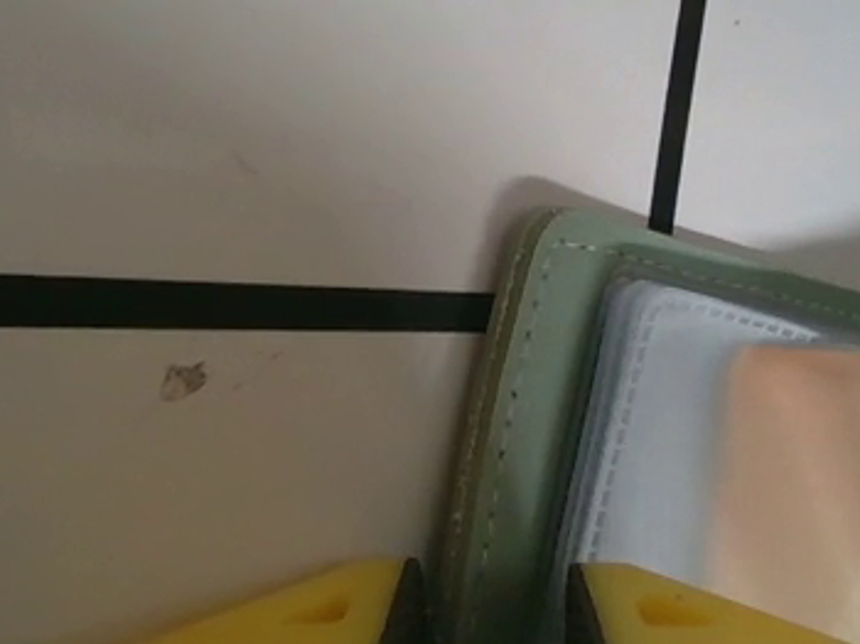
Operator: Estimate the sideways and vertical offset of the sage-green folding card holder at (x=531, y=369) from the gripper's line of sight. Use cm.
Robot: 0.3cm right / 2.1cm up
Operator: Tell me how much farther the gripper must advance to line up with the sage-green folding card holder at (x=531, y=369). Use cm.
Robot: 0.9cm
